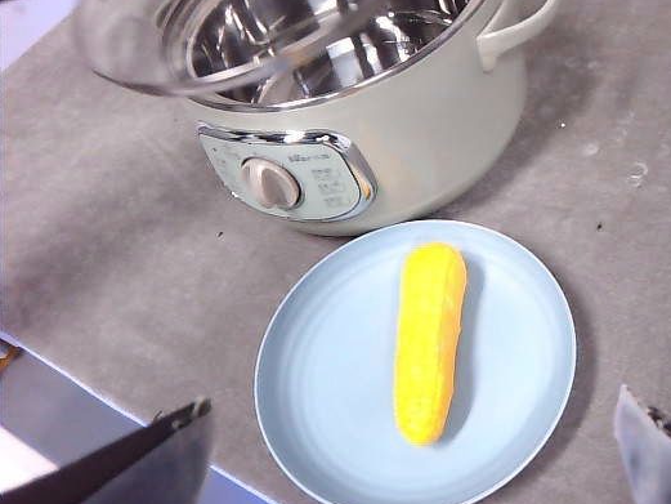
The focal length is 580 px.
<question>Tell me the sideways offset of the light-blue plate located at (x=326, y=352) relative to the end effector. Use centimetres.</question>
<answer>6.4 cm left</answer>
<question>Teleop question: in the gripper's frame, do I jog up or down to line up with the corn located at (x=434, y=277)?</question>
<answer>down</answer>
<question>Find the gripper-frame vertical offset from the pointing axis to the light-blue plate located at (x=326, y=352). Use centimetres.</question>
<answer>10.3 cm down</answer>
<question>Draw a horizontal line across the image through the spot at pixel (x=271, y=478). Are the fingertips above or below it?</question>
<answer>above</answer>
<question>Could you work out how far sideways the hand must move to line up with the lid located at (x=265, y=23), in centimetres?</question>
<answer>12.5 cm left</answer>
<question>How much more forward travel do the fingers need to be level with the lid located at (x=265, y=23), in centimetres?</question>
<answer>about 41.0 cm</answer>
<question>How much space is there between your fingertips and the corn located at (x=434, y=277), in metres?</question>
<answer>about 0.235 m</answer>
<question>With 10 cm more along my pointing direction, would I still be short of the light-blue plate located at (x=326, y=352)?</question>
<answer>yes</answer>
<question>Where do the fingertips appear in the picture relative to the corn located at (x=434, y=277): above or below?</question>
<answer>below</answer>
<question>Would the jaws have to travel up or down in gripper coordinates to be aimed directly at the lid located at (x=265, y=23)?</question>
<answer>up</answer>
